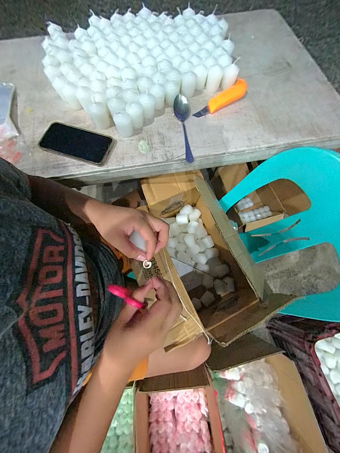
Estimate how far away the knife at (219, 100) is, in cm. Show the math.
Opposite edges: (196, 117), (246, 82)
Real span across the view: about 15.6 cm
Apparent span = sqrt((246 - 196)^2 + (117 - 82)^2) = 61 px
Focal length: about 160 px
Distance = focal length * real span / apparent span = 160 * 15.6 / 61 = 40.9 cm
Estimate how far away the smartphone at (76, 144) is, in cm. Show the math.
Opposite edges: (44, 133), (110, 153)
Real span across the view: about 15.9 cm
Apparent span = sqrt((110 - 44)^2 + (153 - 133)^2) = 69 px
Distance = focal length * real span / apparent span = 160 * 15.9 / 69 = 36.9 cm
